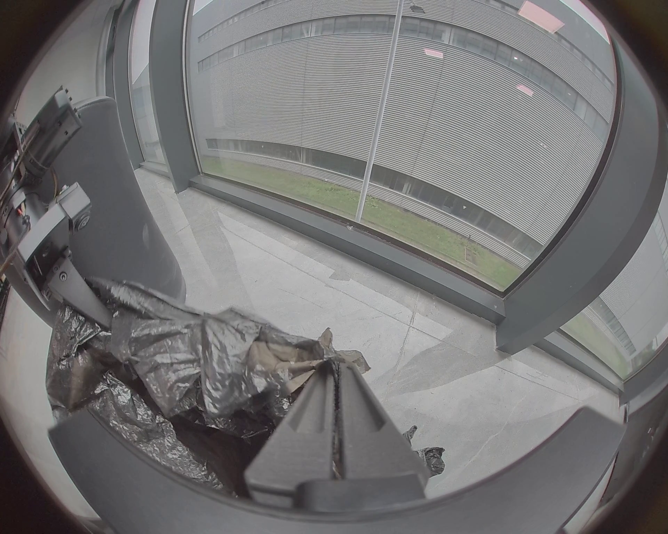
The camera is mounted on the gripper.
Find out if the spot at pixel x=297, y=274 is farther than 1000 mm from the camera
no
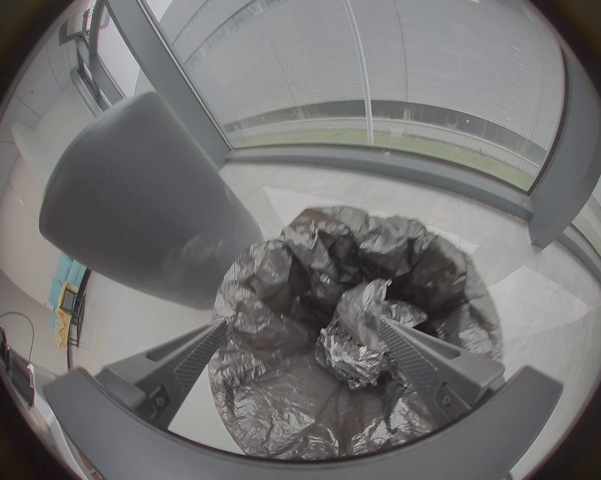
Find out if the spot at pixel x=163, y=205 is farther than 96 mm from the camera
yes
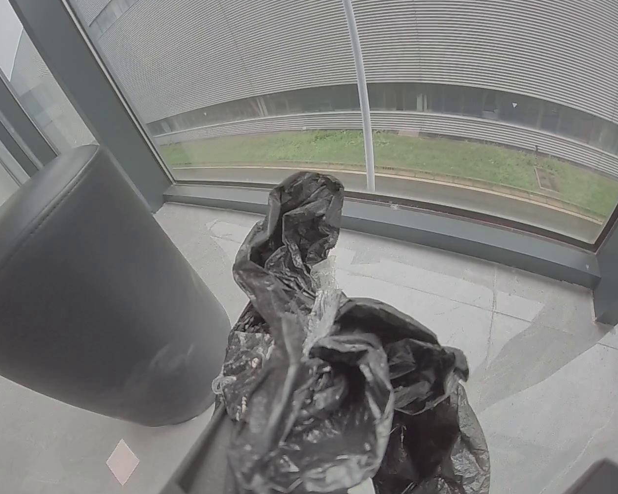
Find out if the spot at pixel x=181, y=338 is farther than 720 mm from the camera
no
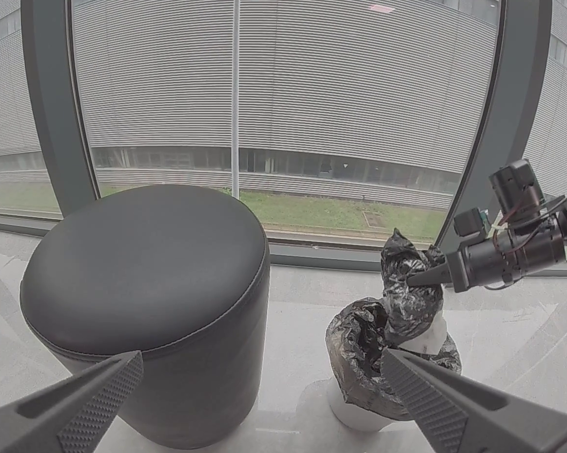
Find out if the spot at pixel x=464, y=106 is farther than 300 mm from the camera
yes
